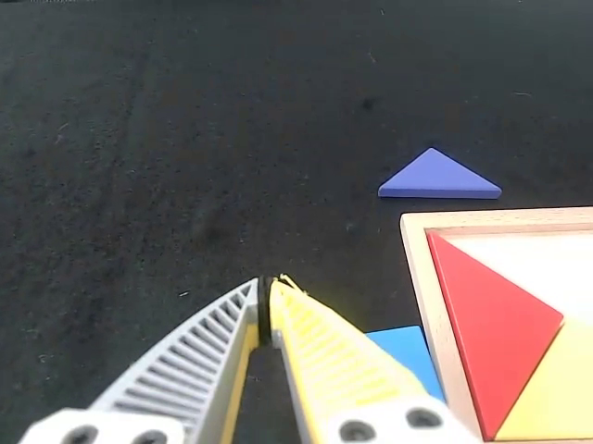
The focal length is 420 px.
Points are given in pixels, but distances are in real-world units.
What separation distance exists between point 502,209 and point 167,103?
0.22 m

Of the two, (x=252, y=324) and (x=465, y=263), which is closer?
(x=252, y=324)

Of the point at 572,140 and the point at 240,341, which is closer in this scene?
the point at 240,341

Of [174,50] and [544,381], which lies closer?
[544,381]

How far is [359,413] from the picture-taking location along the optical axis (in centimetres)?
7.6

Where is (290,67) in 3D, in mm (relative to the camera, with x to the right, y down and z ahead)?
(3, -109, 308)

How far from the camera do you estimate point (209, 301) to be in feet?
0.65

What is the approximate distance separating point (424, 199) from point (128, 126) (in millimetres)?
187

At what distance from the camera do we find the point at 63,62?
1.020 feet

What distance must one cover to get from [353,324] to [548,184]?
14.4 centimetres

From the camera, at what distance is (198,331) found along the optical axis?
10.6 centimetres

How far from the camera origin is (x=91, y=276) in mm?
205

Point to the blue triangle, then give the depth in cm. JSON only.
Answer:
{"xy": [403, 345], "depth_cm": 17.3}

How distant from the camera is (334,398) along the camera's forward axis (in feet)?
0.28

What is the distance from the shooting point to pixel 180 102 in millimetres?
285

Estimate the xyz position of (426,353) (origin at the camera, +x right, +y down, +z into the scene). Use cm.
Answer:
(5.7, 5.5, 17.1)

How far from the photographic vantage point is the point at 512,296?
0.630ft

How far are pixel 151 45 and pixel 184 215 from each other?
170mm
